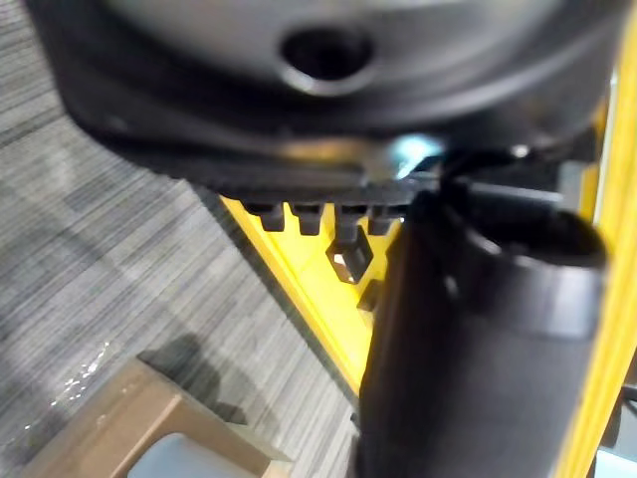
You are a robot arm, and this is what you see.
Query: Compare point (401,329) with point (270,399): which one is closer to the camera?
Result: point (401,329)
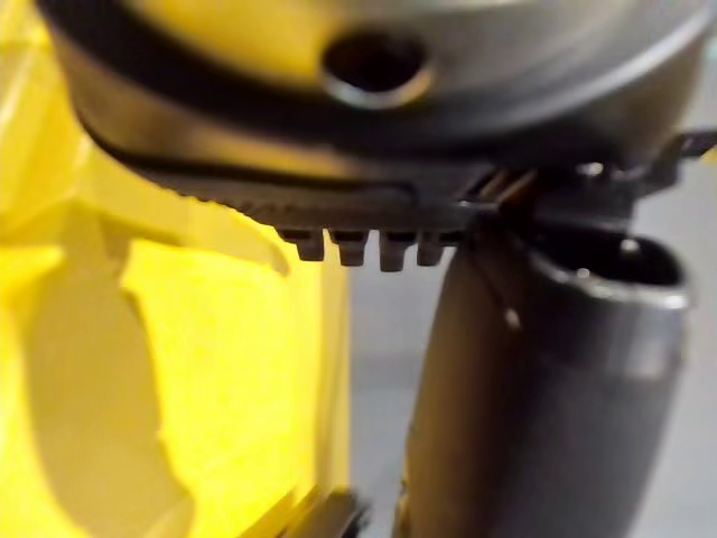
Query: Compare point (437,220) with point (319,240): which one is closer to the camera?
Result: point (437,220)
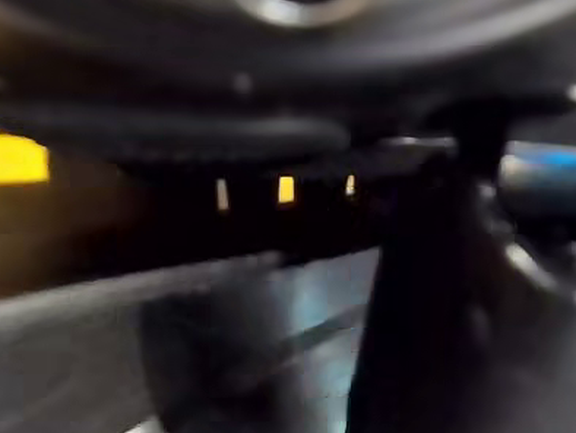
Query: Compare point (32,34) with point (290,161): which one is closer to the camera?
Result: point (32,34)
